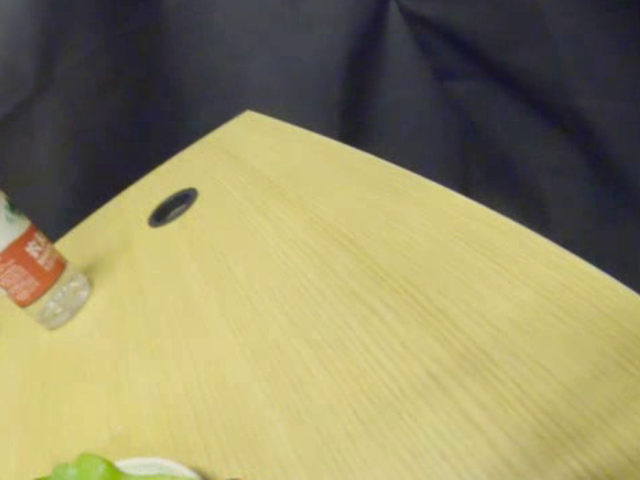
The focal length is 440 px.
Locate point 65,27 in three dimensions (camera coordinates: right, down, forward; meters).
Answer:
(-0.357, -0.391, 0.508)

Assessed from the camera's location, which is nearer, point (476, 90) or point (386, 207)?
point (386, 207)

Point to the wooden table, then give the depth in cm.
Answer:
(415,367), 16.7 cm

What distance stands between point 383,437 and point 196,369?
11.4cm

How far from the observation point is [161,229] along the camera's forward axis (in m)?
0.396

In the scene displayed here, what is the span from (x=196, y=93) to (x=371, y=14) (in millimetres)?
364

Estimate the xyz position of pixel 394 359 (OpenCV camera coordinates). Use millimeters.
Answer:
(32, 56, 175)

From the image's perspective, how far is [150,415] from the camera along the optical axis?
195 mm

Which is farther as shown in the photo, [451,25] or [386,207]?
[451,25]

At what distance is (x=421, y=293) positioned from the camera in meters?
0.201

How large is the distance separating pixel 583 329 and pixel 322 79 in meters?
0.685

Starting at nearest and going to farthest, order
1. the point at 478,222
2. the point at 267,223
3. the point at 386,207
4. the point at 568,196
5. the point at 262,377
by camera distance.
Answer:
the point at 262,377, the point at 478,222, the point at 386,207, the point at 267,223, the point at 568,196

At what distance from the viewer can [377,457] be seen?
0.451 ft

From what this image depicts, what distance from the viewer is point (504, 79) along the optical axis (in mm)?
630

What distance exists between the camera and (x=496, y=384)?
145mm

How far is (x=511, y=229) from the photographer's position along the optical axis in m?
0.213

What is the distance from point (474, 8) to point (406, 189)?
1.676 ft

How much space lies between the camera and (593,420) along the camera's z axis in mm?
115
